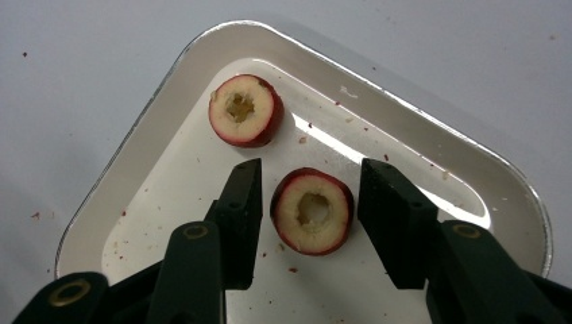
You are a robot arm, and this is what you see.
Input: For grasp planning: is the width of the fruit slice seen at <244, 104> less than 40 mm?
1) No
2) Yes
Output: 2) Yes
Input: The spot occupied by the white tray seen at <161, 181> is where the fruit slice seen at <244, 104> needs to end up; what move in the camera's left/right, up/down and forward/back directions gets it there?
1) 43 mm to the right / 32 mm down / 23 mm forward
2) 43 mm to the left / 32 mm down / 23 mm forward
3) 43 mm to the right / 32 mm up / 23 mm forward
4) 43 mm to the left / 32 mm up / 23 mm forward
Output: 2) 43 mm to the left / 32 mm down / 23 mm forward
